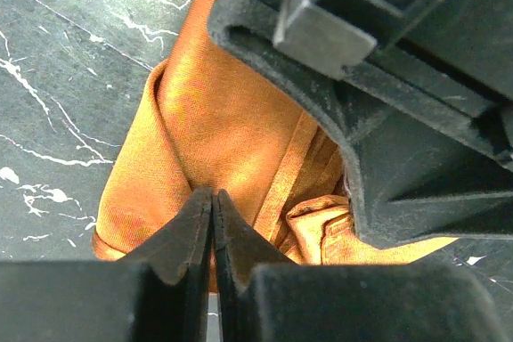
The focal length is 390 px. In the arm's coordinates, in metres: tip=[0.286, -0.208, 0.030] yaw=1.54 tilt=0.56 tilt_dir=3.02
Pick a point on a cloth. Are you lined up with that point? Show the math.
Cloth: pixel (223, 134)
Going straight down, the gripper lands at: (209, 176)
Offset right in the picture ≈ 0.005 m
Offset up in the picture ≈ 0.021 m
Picture right, in the arm's axes = (cos(yaw), sin(yaw)) = (cos(1.54), sin(1.54)) = (0.031, 1.000)
Picture up, in the arm's axes = (-sin(yaw), cos(yaw)) = (-1.000, 0.031)
Move = offset right · picture right + offset up · picture up = 0.005 · (0.031, 1.000) + 0.021 · (-1.000, 0.031) = (-0.021, 0.006) m
Target = tip + move = (0.286, -0.208) + (-0.021, 0.006) = (0.265, -0.202) m
Distance to move = √((-0.021)² + 0.006²) = 0.022 m
Lined up (within 0.02 m)? 0.022 ≥ 0.02, so no
